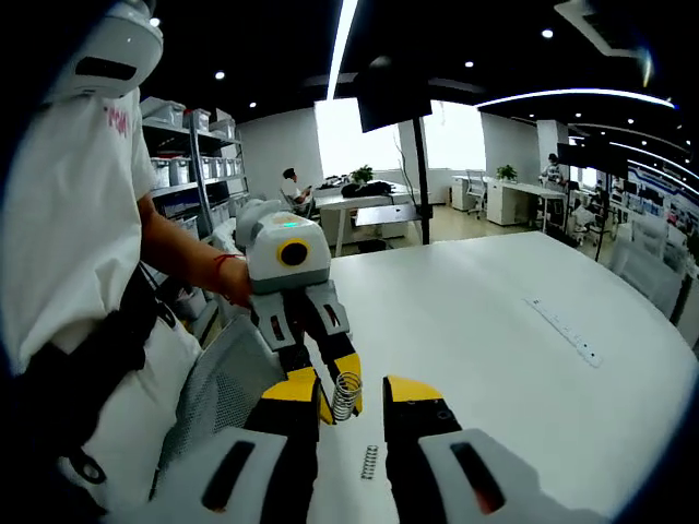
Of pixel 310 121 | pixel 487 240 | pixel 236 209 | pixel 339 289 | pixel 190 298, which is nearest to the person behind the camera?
pixel 339 289

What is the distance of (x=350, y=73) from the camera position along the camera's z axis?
2.913 meters

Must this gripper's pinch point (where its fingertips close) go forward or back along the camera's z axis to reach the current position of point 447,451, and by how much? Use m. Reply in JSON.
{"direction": "back", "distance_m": 0.080}

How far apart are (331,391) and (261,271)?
0.870 feet

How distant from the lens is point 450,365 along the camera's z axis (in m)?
0.366

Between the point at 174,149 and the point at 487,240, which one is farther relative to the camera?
the point at 174,149

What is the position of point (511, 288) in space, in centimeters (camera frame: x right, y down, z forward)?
(44.8, 5.0, 54.1)

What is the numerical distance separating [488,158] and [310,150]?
411.7cm

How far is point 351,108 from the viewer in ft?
12.410

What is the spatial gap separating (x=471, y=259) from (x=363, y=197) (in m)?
1.775

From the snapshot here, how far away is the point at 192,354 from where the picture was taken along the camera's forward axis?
23.9 centimetres

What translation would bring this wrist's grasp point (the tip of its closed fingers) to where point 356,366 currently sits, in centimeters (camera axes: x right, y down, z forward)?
(-0.2, 1.2, 4.2)

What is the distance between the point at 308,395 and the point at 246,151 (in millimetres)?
5130

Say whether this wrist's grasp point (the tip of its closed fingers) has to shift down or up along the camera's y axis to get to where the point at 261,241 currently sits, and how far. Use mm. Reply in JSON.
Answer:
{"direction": "up", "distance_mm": 85}

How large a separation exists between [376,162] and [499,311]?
4.447 metres

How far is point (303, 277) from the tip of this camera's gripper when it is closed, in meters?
0.111

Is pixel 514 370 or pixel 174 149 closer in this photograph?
pixel 514 370

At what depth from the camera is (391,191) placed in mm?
2390

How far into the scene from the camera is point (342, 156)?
419.0 cm

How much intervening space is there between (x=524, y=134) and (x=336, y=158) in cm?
507.5

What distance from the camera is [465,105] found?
385.4 cm

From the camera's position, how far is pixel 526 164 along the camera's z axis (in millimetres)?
4353

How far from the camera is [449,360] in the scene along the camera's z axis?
1.232ft

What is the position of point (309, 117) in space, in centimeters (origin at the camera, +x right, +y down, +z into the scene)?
(-87.3, -306.6, 380.8)

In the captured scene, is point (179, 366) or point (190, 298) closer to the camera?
point (179, 366)

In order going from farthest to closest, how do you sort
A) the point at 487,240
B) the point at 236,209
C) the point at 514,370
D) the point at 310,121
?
the point at 310,121 > the point at 236,209 > the point at 487,240 > the point at 514,370

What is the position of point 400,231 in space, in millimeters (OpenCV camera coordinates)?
(661, -551, 3182)
